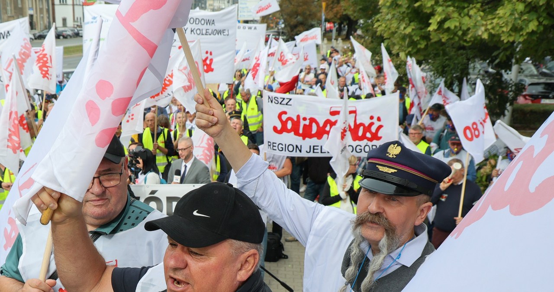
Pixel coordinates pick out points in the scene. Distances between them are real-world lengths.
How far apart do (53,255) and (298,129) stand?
4.62 meters

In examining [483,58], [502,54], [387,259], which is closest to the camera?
[387,259]

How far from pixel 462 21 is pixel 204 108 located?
704 centimetres

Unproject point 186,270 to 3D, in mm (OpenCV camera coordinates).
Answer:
(-311, 431, 1840)

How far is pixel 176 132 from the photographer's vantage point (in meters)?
9.00

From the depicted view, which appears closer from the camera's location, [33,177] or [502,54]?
[33,177]

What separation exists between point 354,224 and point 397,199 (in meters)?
0.23

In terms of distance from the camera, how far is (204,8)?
5747cm

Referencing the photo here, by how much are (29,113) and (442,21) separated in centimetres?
643

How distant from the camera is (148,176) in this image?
565cm

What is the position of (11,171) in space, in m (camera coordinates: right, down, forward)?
(-2.92, 0.28, 5.86)

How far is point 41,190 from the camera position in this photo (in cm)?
177

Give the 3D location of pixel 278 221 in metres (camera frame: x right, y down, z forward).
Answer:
(0.01, 0.39, 2.77)

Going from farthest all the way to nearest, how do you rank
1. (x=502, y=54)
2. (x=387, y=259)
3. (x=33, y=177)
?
(x=502, y=54) > (x=387, y=259) > (x=33, y=177)

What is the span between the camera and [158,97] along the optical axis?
882 cm

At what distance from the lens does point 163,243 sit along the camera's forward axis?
2689 mm

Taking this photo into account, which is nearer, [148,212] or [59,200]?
[59,200]

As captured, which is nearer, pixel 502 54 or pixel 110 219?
pixel 110 219

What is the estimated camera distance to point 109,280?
2162 mm

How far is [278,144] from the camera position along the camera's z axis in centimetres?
680

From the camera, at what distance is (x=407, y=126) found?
11.3m

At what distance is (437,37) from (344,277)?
7.17 m

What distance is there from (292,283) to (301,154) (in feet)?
5.42
